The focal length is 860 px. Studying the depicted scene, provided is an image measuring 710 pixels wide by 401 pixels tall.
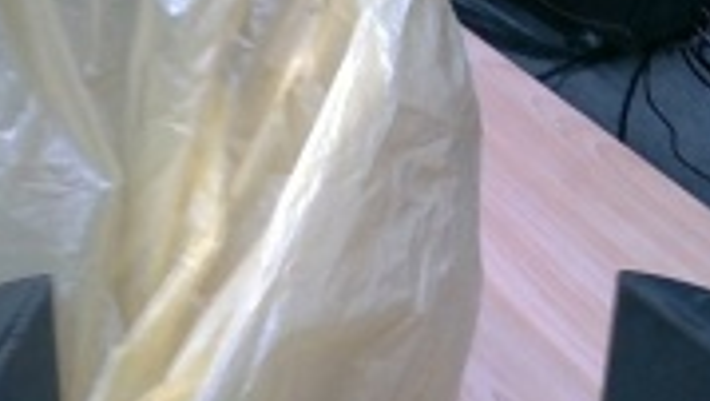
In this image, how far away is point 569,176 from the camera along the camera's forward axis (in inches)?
18.58

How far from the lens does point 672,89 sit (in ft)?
5.78

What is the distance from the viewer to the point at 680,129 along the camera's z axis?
167.2cm

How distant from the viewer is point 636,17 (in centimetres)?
167.4

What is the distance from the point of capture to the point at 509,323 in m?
0.39

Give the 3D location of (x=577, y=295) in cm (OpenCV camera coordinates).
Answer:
(10.1, 4.5, 41.1)

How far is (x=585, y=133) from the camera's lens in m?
0.50

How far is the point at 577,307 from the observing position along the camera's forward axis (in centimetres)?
40.5

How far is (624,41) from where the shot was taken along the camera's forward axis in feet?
5.62

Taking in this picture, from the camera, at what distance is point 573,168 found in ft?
1.57
